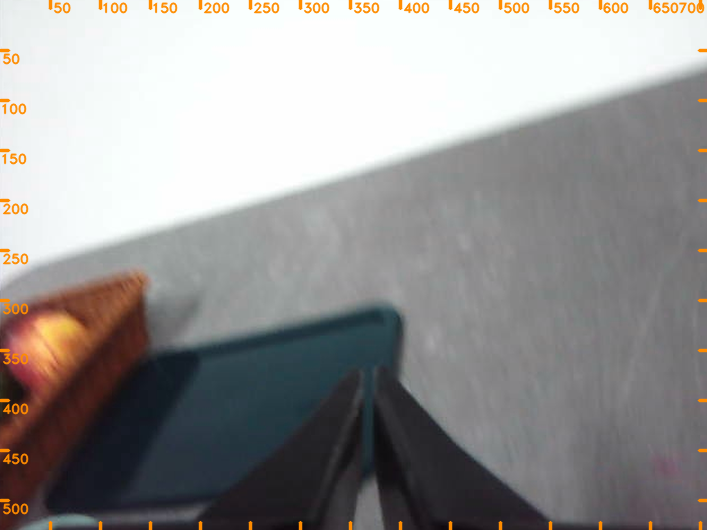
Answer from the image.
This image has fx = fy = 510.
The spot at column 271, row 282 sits 550 mm from the camera.
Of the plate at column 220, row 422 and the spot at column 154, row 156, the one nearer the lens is the plate at column 220, row 422.
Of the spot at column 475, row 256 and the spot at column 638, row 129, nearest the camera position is the spot at column 475, row 256.
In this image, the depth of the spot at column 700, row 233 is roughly 367 mm.
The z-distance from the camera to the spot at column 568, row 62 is 632 mm.
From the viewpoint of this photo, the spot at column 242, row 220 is 757 mm away.
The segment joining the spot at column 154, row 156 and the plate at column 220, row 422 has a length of 534 mm.
